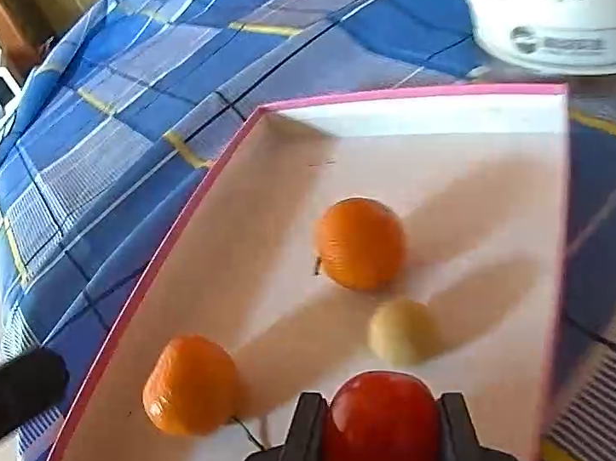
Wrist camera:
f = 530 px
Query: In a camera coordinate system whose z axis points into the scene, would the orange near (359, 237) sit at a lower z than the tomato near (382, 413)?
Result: No.
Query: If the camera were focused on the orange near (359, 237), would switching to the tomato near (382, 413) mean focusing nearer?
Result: Yes.
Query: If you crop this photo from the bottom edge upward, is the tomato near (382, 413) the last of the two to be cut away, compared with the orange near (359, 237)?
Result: No.
